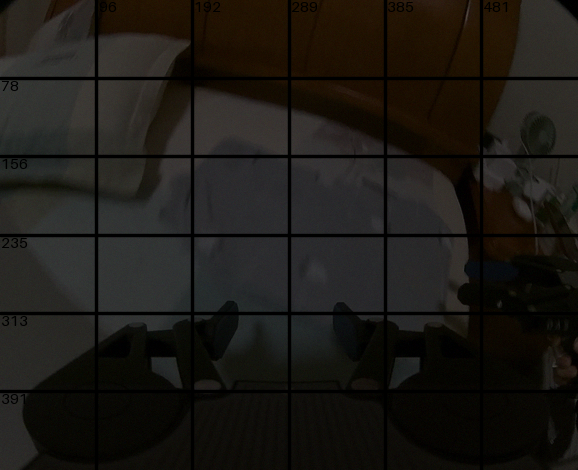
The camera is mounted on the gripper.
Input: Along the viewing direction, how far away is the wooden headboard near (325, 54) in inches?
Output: 16.7 in
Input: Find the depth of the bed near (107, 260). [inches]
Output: 9.2 in
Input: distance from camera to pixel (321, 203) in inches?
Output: 13.0 in
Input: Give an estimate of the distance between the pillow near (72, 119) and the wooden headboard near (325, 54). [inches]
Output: 17.6 in
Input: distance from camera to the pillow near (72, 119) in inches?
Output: 9.7 in
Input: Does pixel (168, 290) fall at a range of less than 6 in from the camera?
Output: no
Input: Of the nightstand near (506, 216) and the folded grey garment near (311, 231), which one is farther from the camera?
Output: the nightstand
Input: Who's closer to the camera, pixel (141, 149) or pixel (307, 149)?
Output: pixel (141, 149)
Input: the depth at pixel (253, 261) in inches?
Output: 10.4 in
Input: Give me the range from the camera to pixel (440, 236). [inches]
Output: 11.6 in
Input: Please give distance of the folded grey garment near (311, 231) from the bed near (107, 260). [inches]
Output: 8.7 in
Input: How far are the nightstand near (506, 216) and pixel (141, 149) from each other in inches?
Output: 23.1 in
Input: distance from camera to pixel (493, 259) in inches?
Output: 13.1 in
